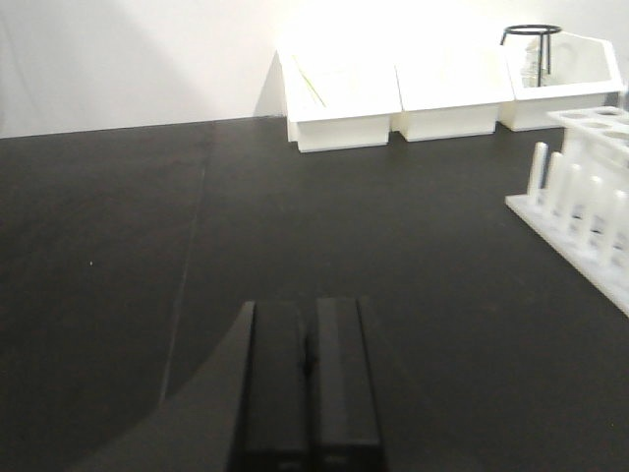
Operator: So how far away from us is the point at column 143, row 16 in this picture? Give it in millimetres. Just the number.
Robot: 787
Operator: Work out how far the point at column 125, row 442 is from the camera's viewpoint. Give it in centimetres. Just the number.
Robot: 6.6
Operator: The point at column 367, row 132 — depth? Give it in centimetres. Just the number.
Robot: 69.2
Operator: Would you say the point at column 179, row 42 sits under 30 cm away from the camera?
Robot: No.
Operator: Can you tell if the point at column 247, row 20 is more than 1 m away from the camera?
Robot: No.
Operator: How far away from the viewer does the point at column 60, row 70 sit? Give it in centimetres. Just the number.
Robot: 81.0
